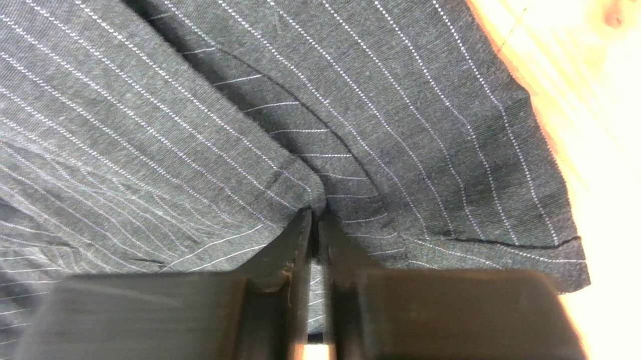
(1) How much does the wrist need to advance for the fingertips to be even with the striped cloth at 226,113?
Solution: 16 millimeters.
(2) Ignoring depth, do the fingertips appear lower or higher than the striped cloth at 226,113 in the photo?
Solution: Lower.
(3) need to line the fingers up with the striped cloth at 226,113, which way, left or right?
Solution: Left.
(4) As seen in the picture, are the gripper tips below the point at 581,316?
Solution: No.
